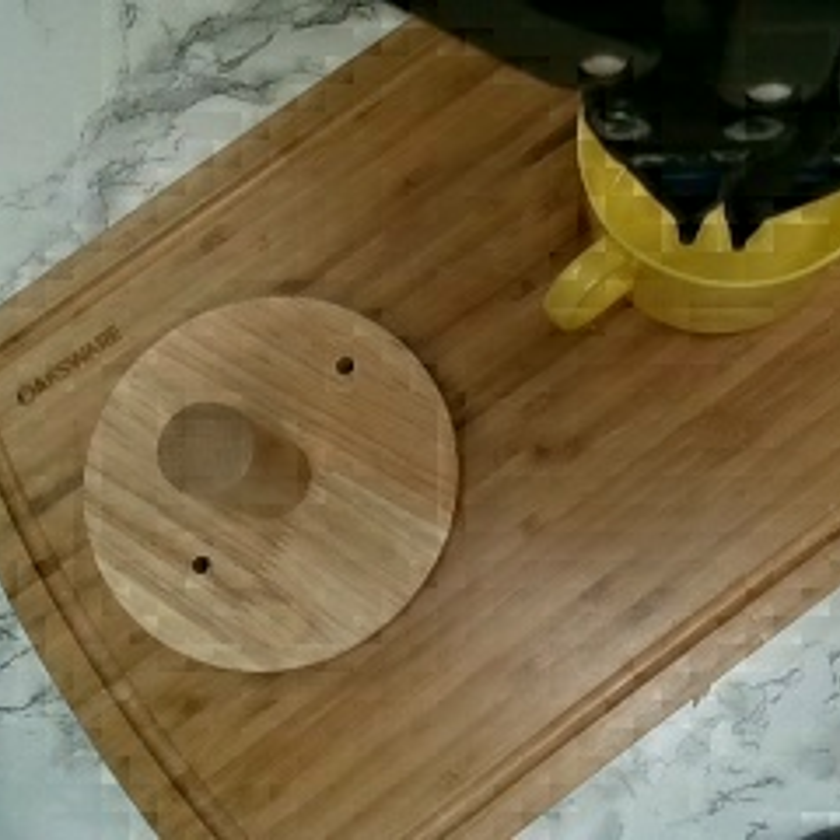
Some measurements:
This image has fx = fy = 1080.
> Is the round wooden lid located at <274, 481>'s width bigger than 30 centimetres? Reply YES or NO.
NO.
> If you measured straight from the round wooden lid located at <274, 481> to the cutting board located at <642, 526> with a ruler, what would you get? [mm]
About 143 millimetres.
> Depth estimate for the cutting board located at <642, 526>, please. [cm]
About 42.3 centimetres.
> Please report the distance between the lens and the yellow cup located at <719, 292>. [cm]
About 37.1 centimetres.
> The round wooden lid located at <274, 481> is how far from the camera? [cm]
About 37.1 centimetres.
